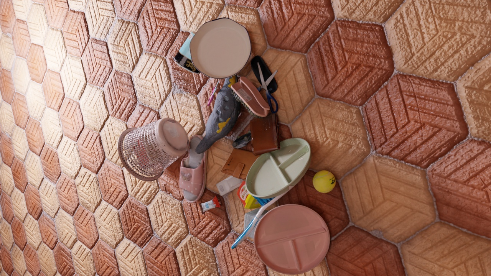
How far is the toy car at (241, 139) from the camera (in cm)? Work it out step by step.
Endpoints: (232, 146), (251, 136)
True span ≈ 7.1 cm
Apparent span = √((251 - 232)² + (146 - 136)²) = 21 px
Focal length ≈ 350 px
Distance = focal length · true span / apparent span = 350 · 7.1 / 21 = 118.3 cm
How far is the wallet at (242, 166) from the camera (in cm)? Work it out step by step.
Endpoints: (248, 150), (233, 176)
True span ≈ 10.0 cm
Apparent span = √((248 - 233)² + (176 - 150)²) = 30 px
Distance = focal length · true span / apparent span = 350 · 10.0 / 30 = 116.7 cm
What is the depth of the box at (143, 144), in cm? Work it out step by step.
Endpoints: (142, 126), (142, 167)
True span ≈ 17.4 cm
Apparent span = 167 - 126 = 41 px
Distance = focal length · true span / apparent span = 350 · 17.4 / 41 = 148.5 cm
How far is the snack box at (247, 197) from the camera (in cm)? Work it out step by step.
Endpoints: (242, 181), (259, 207)
True span ≈ 10.4 cm
Apparent span = √((259 - 242)² + (207 - 181)²) = 31 px
Distance = focal length · true span / apparent span = 350 · 10.4 / 31 = 117.4 cm
